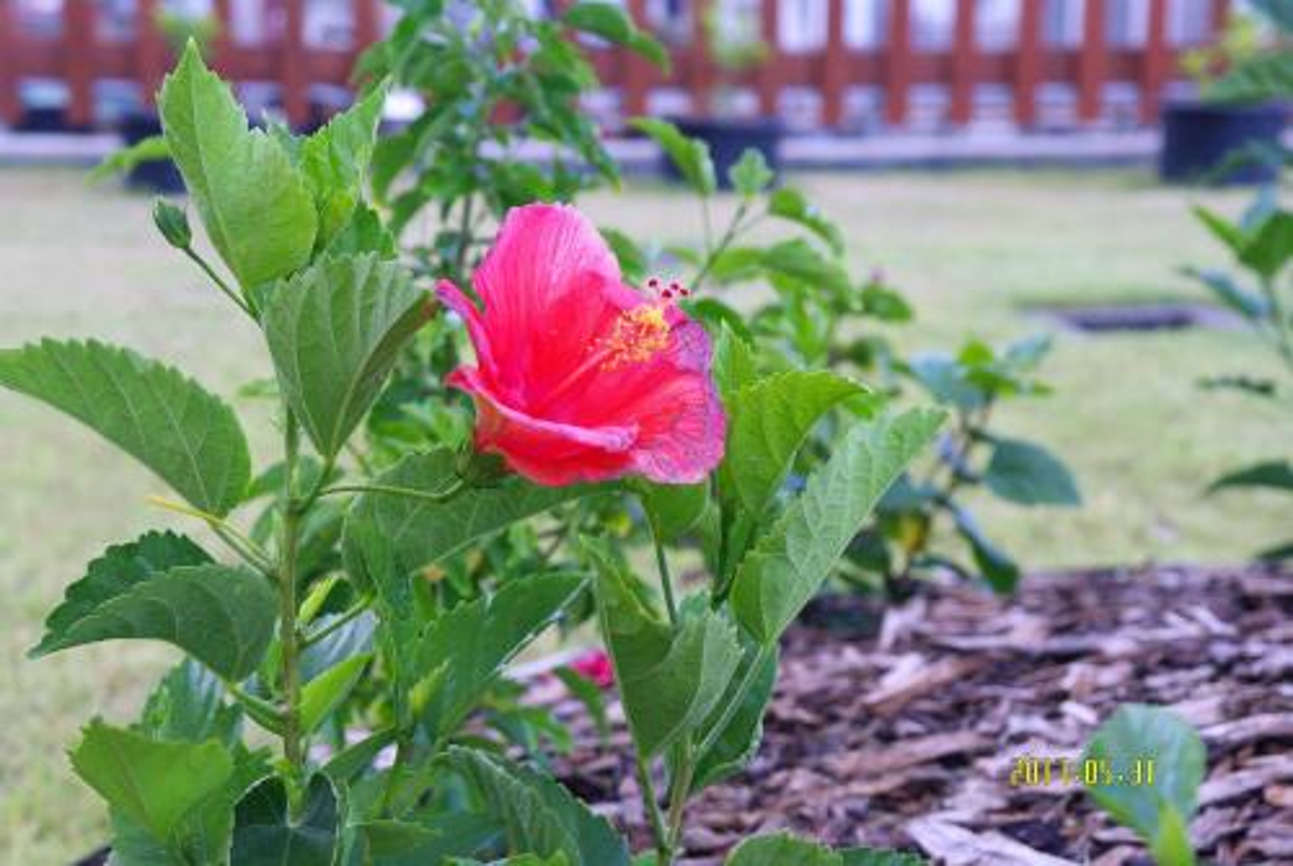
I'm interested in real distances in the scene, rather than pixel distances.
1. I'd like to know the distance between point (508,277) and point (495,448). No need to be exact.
It comes to 6 cm.
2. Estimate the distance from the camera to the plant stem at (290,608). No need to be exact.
Close to 99 cm.
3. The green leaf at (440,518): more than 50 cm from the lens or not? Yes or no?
Yes
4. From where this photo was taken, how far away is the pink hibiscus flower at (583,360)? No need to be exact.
It's about 98 cm away.
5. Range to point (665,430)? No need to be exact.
The camera is 97 cm from point (665,430).
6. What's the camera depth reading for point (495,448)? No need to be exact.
Roughly 96 cm from the viewpoint.
